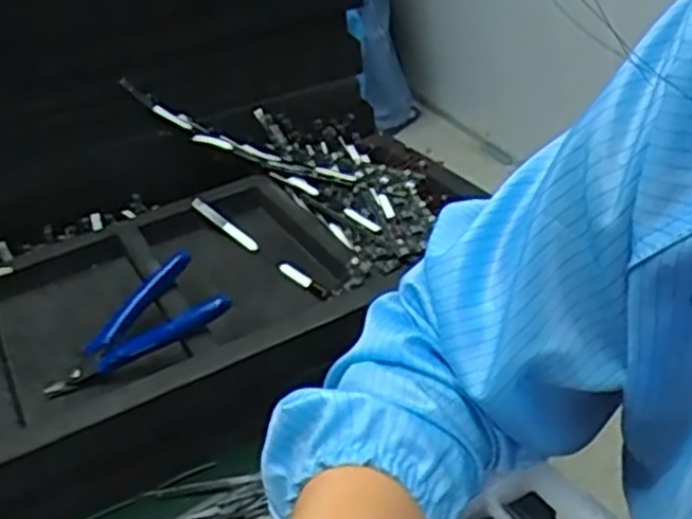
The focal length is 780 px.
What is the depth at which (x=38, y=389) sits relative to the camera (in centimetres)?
50.1

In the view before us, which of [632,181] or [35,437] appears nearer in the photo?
[632,181]

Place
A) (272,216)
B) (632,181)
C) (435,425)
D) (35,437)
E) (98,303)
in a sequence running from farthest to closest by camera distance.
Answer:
(272,216), (98,303), (35,437), (435,425), (632,181)

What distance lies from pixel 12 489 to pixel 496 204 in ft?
0.990

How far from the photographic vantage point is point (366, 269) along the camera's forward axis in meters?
0.527

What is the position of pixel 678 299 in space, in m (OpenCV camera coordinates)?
(0.109, 0.013, 0.253)

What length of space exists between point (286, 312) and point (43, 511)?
184 mm

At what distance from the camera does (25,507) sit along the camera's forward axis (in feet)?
1.433

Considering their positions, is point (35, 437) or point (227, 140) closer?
point (35, 437)

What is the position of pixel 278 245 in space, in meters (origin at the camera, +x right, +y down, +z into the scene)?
(-0.053, -0.011, 0.615)

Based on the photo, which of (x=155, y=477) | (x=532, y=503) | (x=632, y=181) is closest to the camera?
(x=632, y=181)

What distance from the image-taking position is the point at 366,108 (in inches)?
31.43

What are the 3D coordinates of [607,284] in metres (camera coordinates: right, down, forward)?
(0.092, 0.009, 0.272)

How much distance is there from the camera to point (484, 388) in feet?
1.020

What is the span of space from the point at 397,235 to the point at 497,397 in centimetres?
26.8

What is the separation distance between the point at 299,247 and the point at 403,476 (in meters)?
0.329

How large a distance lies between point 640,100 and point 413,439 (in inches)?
5.89

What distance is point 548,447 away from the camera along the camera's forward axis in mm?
351

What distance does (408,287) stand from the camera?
35.7 cm

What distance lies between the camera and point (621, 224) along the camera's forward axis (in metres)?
0.258

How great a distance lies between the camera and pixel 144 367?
48.9 cm

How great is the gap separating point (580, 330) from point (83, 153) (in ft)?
1.851
